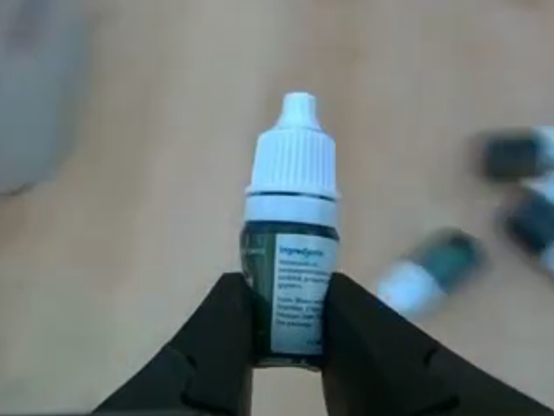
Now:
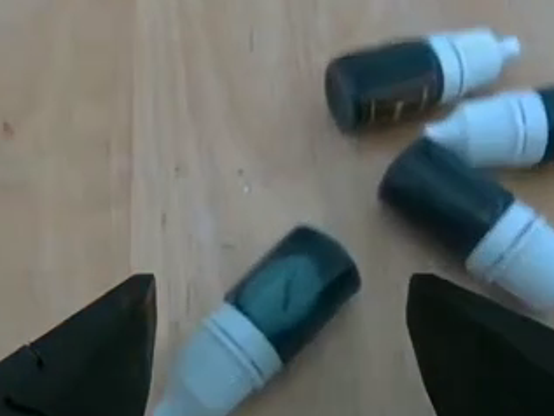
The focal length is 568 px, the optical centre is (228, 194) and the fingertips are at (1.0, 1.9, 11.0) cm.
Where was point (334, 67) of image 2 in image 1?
[482, 141]
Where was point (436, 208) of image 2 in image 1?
[533, 232]
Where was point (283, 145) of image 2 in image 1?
[447, 181]
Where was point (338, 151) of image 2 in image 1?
[480, 190]
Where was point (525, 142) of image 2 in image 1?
out of view
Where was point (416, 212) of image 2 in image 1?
[522, 232]
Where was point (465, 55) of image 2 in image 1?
out of view
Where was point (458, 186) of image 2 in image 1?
[550, 222]
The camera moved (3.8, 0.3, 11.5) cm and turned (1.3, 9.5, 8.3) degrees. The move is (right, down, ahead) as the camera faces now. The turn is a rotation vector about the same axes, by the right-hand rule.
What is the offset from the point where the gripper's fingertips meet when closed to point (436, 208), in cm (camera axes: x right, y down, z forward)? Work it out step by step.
Match in image 1: (533, 232)
Lens distortion: small, but there's too little parallax to triangulate reliably
Depth: about 12.0 cm
Right of the camera = (x - centre x) * depth / focal length = (436 - 228) * 12.0 / 568 = 4.4 cm
Down from the camera = (y - centre y) * depth / focal length = (208 - 194) * 12.0 / 568 = 0.3 cm
From the fingertips = (right, down, depth) - fingertips = (4.4, 0.3, 12.0) - (1.0, 1.9, 11.0) = (3.4, -1.6, 1.0) cm
If I closed now, would that point be between the fingertips? no
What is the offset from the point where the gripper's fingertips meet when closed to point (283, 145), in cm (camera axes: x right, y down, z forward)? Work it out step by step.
Match in image 1: (447, 181)
Lens distortion: small
With the camera's turn undone = (447, 181) rotated by (-1.3, -9.5, -8.3) degrees = (342, 171)
Disparity in x = 342 - 283 = 59 px
Pixels from centre = 342 - 228 = 114 px
Depth = (focal length * move right - pixels from centre * move ahead) / disparity = (568 * 3.8 - 114 * 11.5) / 59 = (2158.4 - 1311) / 59 = 847.4 / 59 = 14.4 cm
Right of the camera = (x - centre x) * depth / focal length = (283 - 228) * 14.4 / 568 = 1.4 cm
Down from the camera = (y - centre y) * depth / focal length = (145 - 194) * 14.4 / 568 = -1.2 cm
From the fingertips = (right, down, depth) - fingertips = (1.4, -1.2, 14.4) - (1.0, 1.9, 11.0) = (0.4, -3.1, 3.4) cm
If I closed now, would that point be between the fingertips? no
